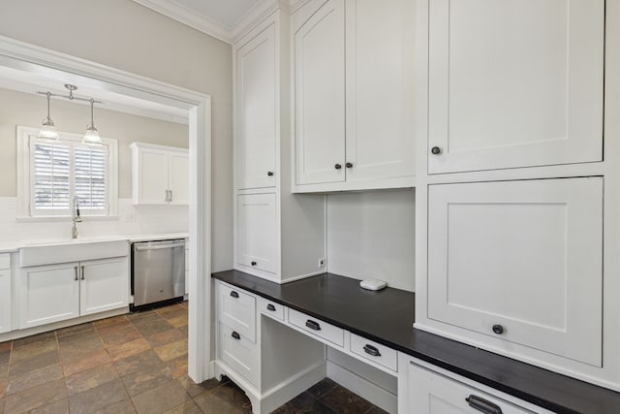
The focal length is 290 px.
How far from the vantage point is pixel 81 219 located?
11.6 feet

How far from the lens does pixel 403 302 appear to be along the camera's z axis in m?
1.53

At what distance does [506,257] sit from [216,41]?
2.35m

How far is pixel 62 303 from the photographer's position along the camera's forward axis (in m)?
3.05

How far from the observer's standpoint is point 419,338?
112 cm

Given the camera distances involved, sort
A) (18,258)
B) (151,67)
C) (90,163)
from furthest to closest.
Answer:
(90,163)
(18,258)
(151,67)

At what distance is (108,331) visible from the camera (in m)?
3.04

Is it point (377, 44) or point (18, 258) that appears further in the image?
point (18, 258)

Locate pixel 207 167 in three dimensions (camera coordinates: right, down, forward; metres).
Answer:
(-0.76, -0.30, 2.14)

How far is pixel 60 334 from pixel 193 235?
7.20 ft

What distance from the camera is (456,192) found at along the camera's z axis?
108cm

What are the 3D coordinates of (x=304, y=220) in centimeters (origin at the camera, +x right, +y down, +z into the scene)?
(-4, 10, 203)

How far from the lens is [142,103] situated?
3.72 m

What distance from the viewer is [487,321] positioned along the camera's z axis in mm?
1012

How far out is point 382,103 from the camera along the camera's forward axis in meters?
1.47

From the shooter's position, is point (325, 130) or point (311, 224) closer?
point (325, 130)

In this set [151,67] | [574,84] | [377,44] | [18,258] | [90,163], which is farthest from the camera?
[90,163]

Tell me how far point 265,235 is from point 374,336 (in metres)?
1.05

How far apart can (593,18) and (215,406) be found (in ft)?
8.45

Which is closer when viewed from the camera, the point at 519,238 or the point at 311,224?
the point at 519,238

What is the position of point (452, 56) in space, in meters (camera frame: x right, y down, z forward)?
(0.54, -0.57, 1.09)

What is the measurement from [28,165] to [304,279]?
3518 mm

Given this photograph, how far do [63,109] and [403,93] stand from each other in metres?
4.04
